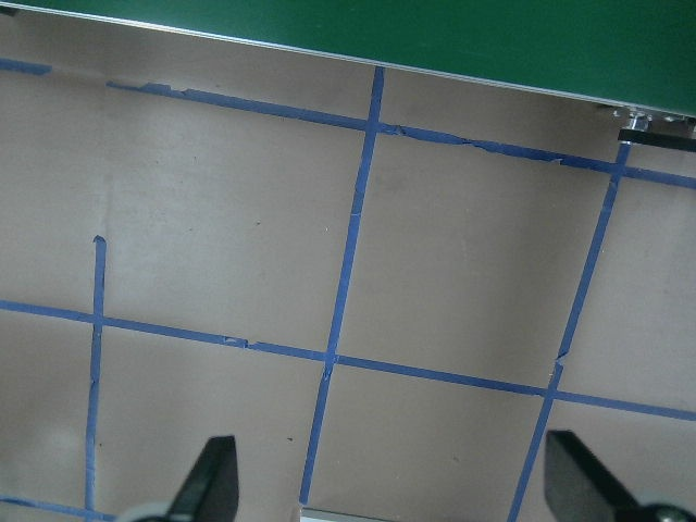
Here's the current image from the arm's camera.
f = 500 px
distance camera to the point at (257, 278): 50.8 cm
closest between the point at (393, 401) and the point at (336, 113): the point at (336, 113)
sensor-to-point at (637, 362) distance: 52.2 cm
